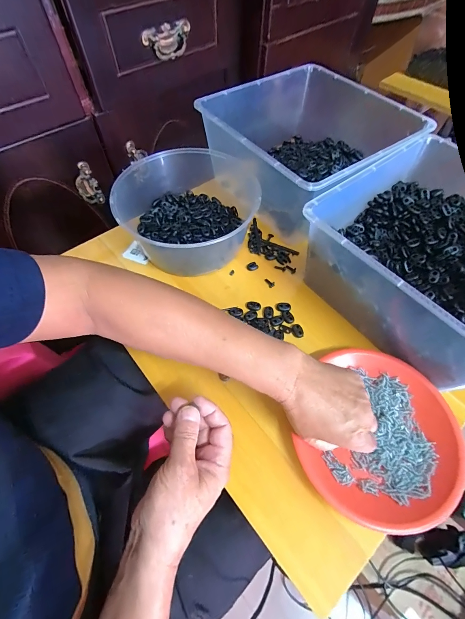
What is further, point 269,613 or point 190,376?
point 269,613

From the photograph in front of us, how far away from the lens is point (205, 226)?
1.678 feet

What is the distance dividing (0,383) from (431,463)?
56.4 centimetres

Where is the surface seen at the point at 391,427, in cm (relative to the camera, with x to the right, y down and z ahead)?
(19.4, 14.4, 35.1)

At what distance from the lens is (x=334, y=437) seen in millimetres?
289

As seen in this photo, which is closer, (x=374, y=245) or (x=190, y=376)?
(x=190, y=376)

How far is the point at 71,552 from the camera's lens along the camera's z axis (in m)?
0.292

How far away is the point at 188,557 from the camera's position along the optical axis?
1.136 ft

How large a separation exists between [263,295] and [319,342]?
11.3 centimetres

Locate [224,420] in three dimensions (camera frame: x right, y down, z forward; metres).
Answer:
(-0.009, 0.118, 0.304)

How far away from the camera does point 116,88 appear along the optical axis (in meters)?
0.492

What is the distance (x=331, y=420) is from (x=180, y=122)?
26.06 inches

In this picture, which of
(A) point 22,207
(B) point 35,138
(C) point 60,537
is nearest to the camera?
(C) point 60,537

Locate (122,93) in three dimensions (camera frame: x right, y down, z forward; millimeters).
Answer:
(-194, -381, 507)

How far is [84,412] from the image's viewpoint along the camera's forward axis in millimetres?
391

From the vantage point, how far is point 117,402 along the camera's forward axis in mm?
418

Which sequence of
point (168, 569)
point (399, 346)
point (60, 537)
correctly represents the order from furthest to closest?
point (399, 346) > point (60, 537) > point (168, 569)

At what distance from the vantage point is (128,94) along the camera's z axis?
514 mm

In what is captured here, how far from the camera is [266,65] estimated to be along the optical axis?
0.596 metres

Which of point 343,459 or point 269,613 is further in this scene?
point 269,613

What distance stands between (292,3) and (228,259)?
505 mm

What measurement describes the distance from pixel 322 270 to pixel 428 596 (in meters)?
0.573

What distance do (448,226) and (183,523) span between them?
52.4cm
